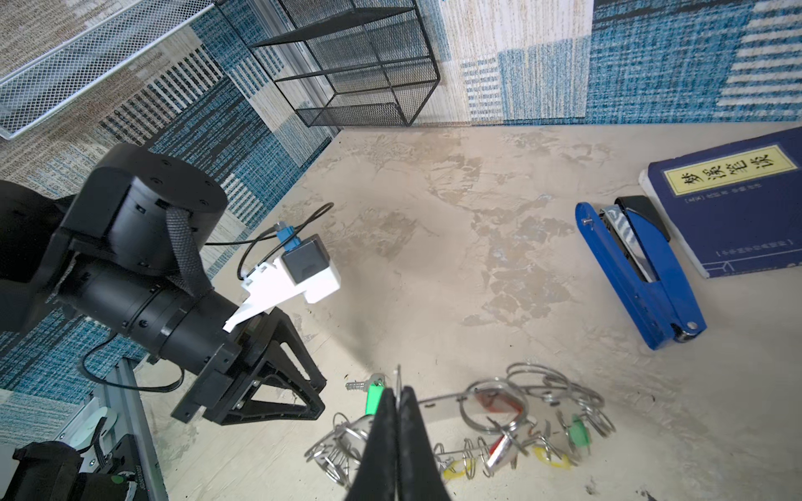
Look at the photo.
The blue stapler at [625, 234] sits 287 millimetres from the camera.
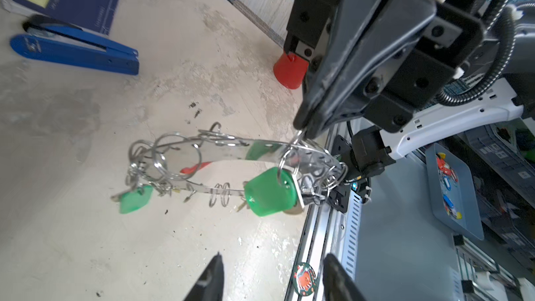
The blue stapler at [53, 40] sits 330 millimetres from the camera.
